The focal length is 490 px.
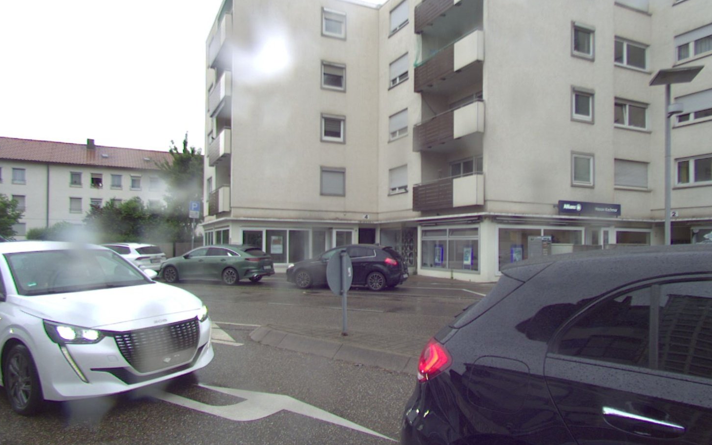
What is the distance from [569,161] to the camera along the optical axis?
20.7m

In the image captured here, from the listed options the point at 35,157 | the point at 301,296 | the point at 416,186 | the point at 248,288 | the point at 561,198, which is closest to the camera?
the point at 301,296

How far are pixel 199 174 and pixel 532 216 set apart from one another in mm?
25922

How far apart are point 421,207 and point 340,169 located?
574 centimetres

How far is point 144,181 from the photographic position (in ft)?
179

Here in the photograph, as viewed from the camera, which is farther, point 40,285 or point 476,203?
point 476,203

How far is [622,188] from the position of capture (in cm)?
2239

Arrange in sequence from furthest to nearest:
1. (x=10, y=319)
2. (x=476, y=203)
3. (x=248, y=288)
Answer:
(x=476, y=203)
(x=248, y=288)
(x=10, y=319)

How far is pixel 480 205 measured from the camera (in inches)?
755

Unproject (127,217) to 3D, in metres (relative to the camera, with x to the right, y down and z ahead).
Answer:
(-16.80, -0.34, 36.10)

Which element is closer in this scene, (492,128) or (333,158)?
(492,128)

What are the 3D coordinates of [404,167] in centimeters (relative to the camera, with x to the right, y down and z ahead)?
(247, -271, 2468)

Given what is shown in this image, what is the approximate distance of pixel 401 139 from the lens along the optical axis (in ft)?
81.8

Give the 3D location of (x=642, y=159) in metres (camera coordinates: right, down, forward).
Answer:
(13.56, -2.89, 22.93)

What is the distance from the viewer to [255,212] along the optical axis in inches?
950

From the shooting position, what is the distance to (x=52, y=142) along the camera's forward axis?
54490 millimetres

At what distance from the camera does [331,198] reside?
1018 inches

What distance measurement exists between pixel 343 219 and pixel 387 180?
315cm

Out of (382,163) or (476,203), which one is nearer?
(476,203)

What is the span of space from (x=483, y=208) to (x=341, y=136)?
14505 mm

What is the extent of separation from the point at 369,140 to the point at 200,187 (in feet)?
55.1

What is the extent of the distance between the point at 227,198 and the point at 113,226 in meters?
17.0

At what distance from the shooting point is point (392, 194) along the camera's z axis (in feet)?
84.6
